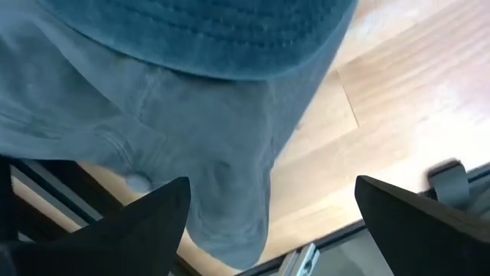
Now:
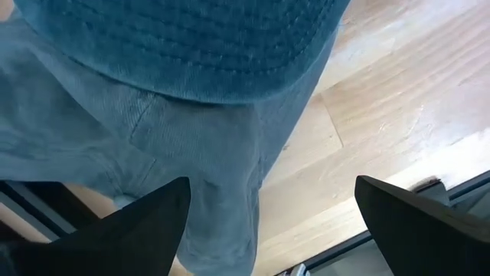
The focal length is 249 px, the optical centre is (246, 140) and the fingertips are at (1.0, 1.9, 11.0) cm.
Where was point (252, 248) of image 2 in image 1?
[264, 228]
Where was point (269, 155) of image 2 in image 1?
[282, 135]
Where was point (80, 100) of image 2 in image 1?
[86, 76]
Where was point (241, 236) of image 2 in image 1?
[253, 216]
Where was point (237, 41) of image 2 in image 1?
[250, 10]
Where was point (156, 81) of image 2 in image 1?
[164, 54]
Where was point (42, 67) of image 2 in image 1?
[47, 41]
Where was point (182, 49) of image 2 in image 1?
[192, 19]
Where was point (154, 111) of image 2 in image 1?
[163, 87]
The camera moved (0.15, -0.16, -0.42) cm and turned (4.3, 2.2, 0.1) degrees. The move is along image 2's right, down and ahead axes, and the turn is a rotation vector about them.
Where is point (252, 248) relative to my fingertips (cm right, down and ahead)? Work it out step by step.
Match in image 1: (264, 228)
Lens distortion: small
Corrected for the turn = (264, 228) rotated by (-4.3, -2.2, -0.1) degrees = (255, 249)
Parallax in x = 255 − 252 = 3 px, too small to triangulate
Depth ≈ 14.2 cm
Right of the camera = (x − centre x) × depth / focal length = (252 − 246) × 14.2 / 249 = 0.3 cm
Down from the camera = (y − centre y) × depth / focal length = (248 − 140) × 14.2 / 249 = 6.2 cm
From the fingertips = (right, down, depth) − fingertips = (0.3, 6.2, 14.2) − (1.0, 1.9, 11.0) = (-0.7, 4.3, 3.2) cm
Would closing now pinch that exact spot? no
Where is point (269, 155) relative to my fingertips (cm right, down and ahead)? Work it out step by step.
Match in image 1: (282, 135)
Lens distortion: small
Corrected for the turn = (282, 135) rotated by (-4.3, -2.2, -0.1) degrees = (272, 154)
Parallax in x = 272 − 269 = 3 px, too small to triangulate
Depth ≈ 16.9 cm
Right of the camera = (x − centre x) × depth / focal length = (269 − 246) × 16.9 / 249 = 1.6 cm
Down from the camera = (y − centre y) × depth / focal length = (155 − 140) × 16.9 / 249 = 1.0 cm
From the fingertips = (right, down, depth) − fingertips = (1.6, 1.0, 16.9) − (1.0, 1.9, 11.0) = (0.6, -0.9, 5.9) cm
Would closing now pinch that exact spot? no
